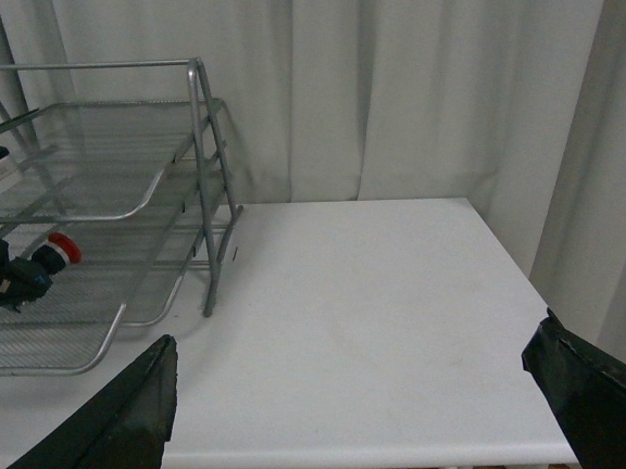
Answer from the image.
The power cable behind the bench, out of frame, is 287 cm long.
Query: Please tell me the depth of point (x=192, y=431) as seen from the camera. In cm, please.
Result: 37.6 cm
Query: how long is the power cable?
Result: 287 cm
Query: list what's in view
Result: A metal mesh rack, a dark item with a red end, part of another item at the left edge, a white table, pale curtains and two black gripper fingers.
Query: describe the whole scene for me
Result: A white table stands in front of pale curtains, and most of its surface is empty. On the left is a grey metal rack with mesh tiers and a dark object with a red end on it. Two black gripper fingers show at the lower left and right edges.
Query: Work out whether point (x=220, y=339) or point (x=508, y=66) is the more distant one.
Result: Point (x=508, y=66)
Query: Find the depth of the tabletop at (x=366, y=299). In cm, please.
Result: 53.1 cm
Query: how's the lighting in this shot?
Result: Soft and fairly even
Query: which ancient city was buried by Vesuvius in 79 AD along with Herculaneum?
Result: It was Pompeii.
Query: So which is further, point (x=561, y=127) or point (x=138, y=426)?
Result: Point (x=561, y=127)
